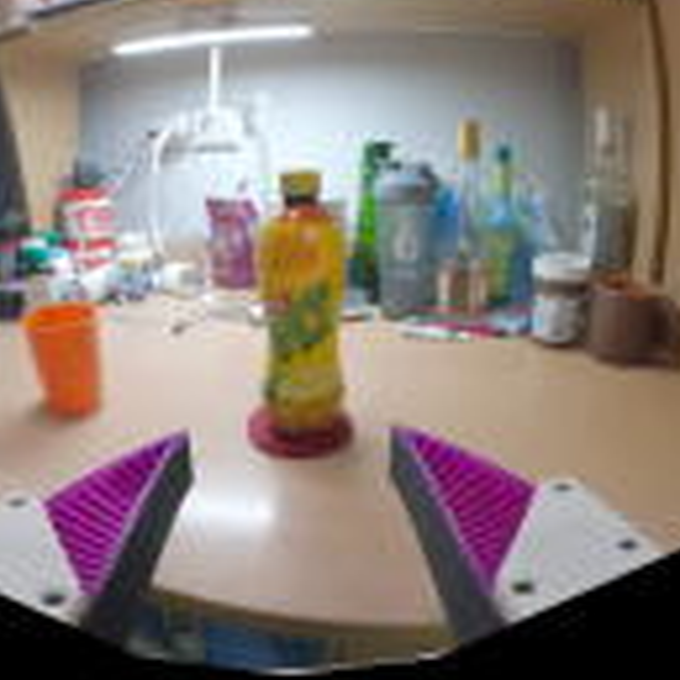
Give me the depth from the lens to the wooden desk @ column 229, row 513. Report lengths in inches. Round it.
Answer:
around 12 inches
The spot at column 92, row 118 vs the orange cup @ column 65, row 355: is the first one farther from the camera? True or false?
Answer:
true
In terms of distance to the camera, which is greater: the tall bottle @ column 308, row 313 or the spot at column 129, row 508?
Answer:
the tall bottle @ column 308, row 313
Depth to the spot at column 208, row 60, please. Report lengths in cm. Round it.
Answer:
around 78 centimetres
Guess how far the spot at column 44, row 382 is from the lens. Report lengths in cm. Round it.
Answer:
around 37 centimetres
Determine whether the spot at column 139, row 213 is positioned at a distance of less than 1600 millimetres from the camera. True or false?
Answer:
true
